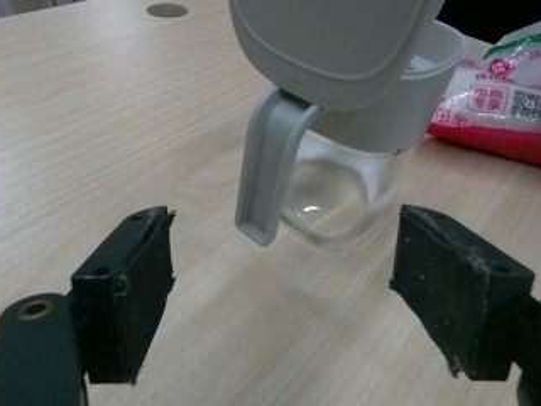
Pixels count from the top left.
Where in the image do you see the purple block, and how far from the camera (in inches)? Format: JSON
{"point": null, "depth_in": null}

Where in the image do you see the lid, and how far from the camera (in inches)? Format: JSON
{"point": [332, 46], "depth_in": 4.6}

Which one is closer to the lens, the surface at <377, 384> or the surface at <284, 241>, in this image? Format: JSON
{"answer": "surface at <377, 384>"}

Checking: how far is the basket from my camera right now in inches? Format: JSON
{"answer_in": null}

what depth is the surface at <210, 44> at
Give it in inches. Format: JSON
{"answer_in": 14.9}

